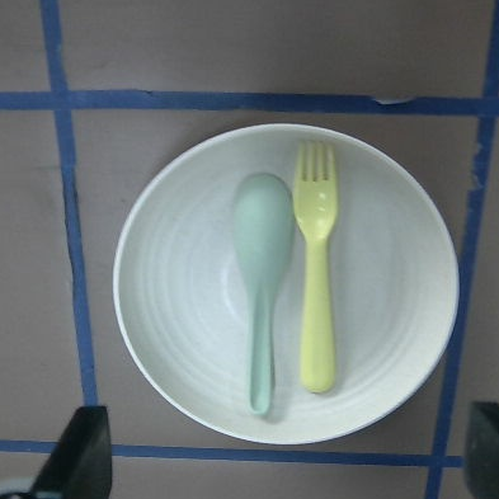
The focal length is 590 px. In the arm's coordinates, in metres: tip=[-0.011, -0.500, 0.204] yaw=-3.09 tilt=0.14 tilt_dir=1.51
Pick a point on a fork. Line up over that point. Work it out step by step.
Fork: at (316, 177)
Where the gripper would land: (276, 223)
Offset right in the picture ≈ 0.022 m
Offset up in the picture ≈ 0.027 m
Picture right, in the arm's axes = (cos(yaw), sin(yaw)) = (cos(-3.09), sin(-3.09)) = (-0.999, -0.052)
Picture up, in the arm's axes = (-sin(yaw), cos(yaw)) = (0.052, -0.999)
Move = offset right × picture right + offset up × picture up = 0.022 × (-0.999, -0.052) + 0.027 × (0.052, -0.999) = (-0.021, -0.028) m
Goal = tip + move = (-0.011, -0.500) + (-0.021, -0.028) = (-0.032, -0.528) m
Length of the move = √((-0.021)² + (-0.028)²) = 0.035 m
Lined up before moving (within 0.02 m)? 0.035 ≥ 0.02, so no
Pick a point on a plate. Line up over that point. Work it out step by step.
Plate: at (178, 291)
Where the gripper would land: (276, 223)
Offset right in the picture ≈ -0.059 m
Offset up in the picture ≈ -0.043 m
Picture right, in the arm's axes = (cos(yaw), sin(yaw)) = (cos(-3.09), sin(-3.09)) = (-0.999, -0.052)
Picture up, in the arm's axes = (-sin(yaw), cos(yaw)) = (0.052, -0.999)
Move = offset right × picture right + offset up × picture up = -0.059 × (-0.999, -0.052) + (-0.043) × (0.052, -0.999) = (0.057, 0.046) m
Goal = tip + move = (-0.011, -0.500) + (0.057, 0.046) = (0.046, -0.454) m
Length of the move = √(0.057² + 0.046²) = 0.073 m
Lined up before moving (within 0.02 m)? 0.073 ≥ 0.02, so no
